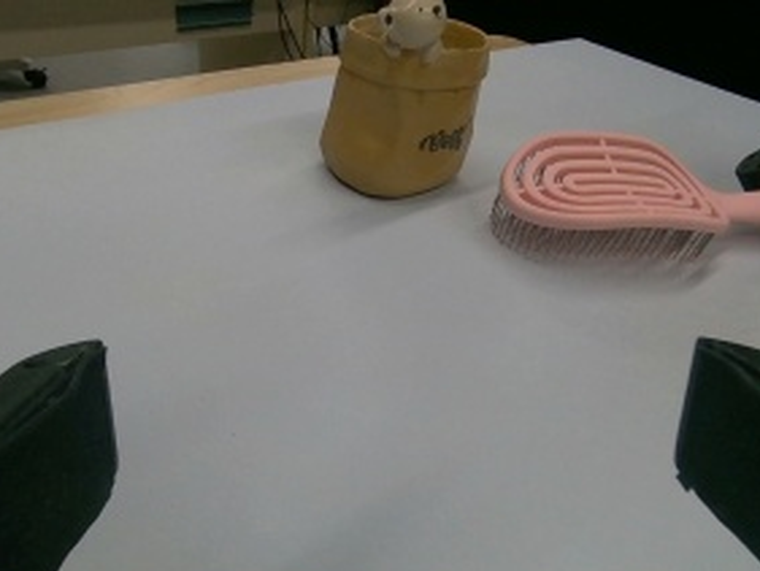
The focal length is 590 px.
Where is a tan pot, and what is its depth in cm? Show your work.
Position in the image: (401, 104)
Opposite edges: (334, 90), (471, 120)
Apparent span = √((471 - 334)² + (120 - 90)²) = 140 px
Real span ≈ 7.4 cm
Distance = focal length × real span / apparent span = 590 × 7.4 / 140 = 31.2 cm
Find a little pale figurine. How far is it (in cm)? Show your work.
Position in the image: (409, 36)
Opposite edges: (385, 31), (442, 31)
Apparent span = 442 - 385 = 57 px
Real span ≈ 2.6 cm
Distance = focal length × real span / apparent span = 590 × 2.6 / 57 = 26.9 cm
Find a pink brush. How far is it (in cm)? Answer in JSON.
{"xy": [601, 196], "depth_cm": 28.9}
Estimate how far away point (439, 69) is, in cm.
28.1
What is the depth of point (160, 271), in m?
0.253
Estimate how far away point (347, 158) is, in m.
0.312
